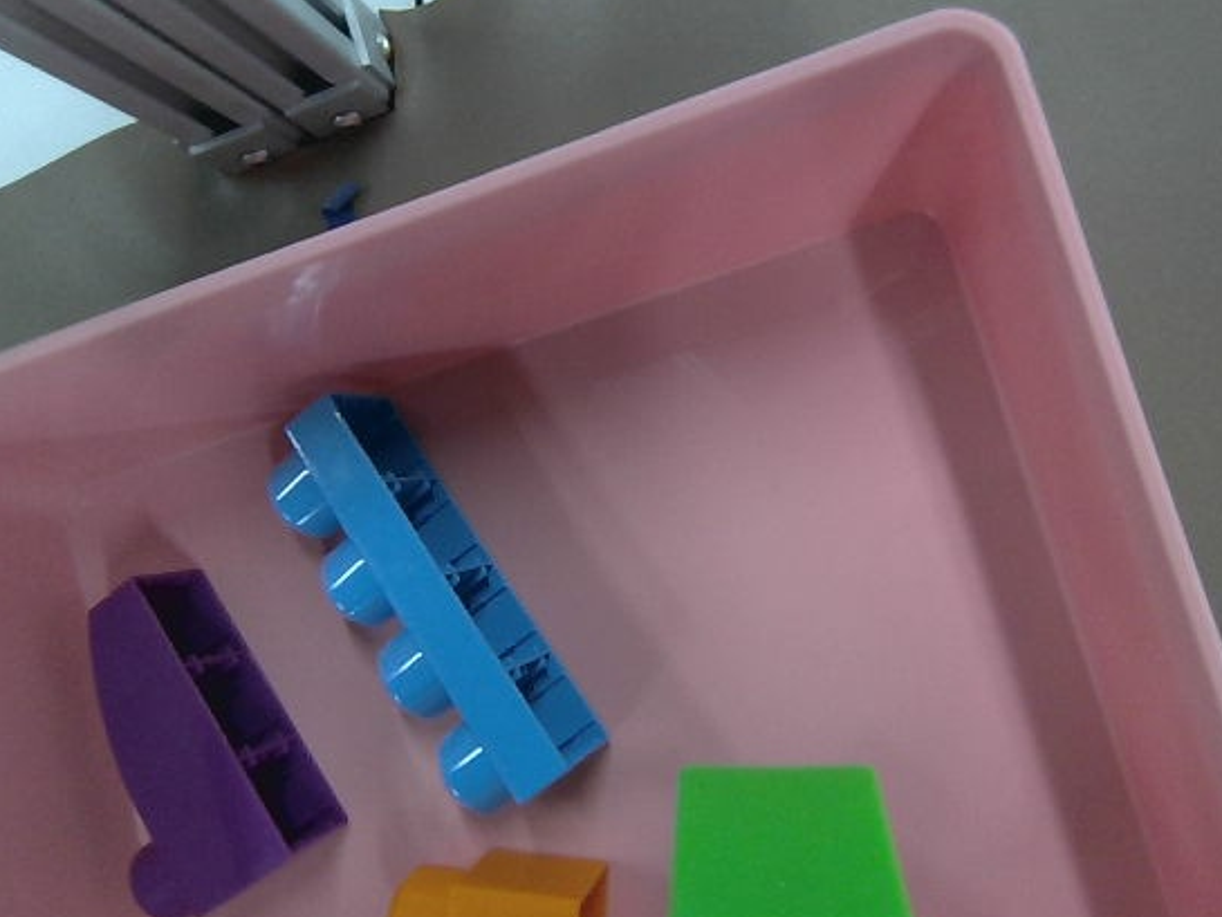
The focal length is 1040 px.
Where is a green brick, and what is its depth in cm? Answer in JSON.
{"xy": [788, 895], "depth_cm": 14.0}
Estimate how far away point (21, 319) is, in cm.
35.7
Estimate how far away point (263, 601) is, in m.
0.336
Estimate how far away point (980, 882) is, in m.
0.292
